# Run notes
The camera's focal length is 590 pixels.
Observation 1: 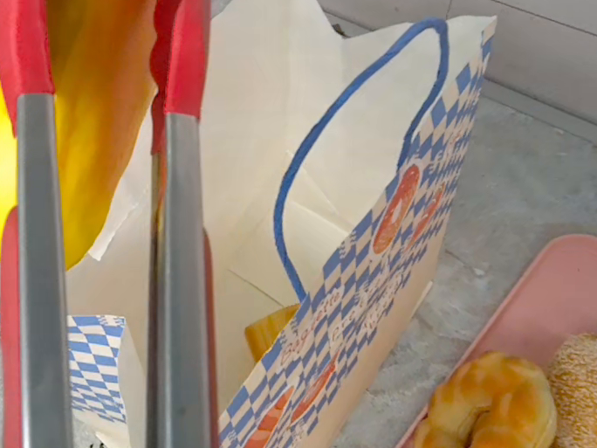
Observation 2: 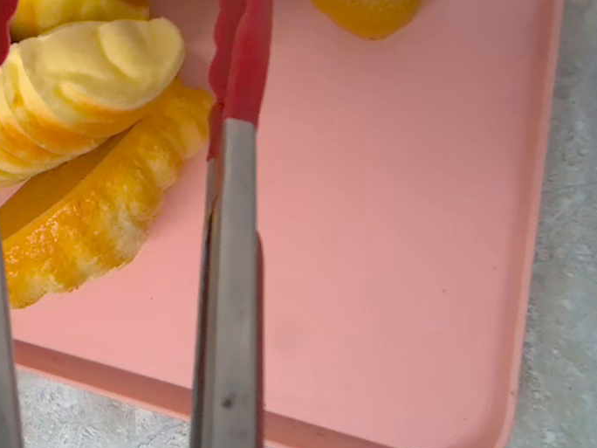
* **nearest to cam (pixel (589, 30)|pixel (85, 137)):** pixel (85, 137)
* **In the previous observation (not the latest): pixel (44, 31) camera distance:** 3.8 in
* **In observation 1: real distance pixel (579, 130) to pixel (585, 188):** 2.4 in
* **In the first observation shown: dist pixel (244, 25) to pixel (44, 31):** 11.0 in
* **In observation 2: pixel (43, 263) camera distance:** 8.5 in
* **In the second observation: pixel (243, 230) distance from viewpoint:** 3.9 in
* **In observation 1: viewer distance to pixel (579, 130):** 25.9 in
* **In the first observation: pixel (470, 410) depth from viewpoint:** 18.4 in
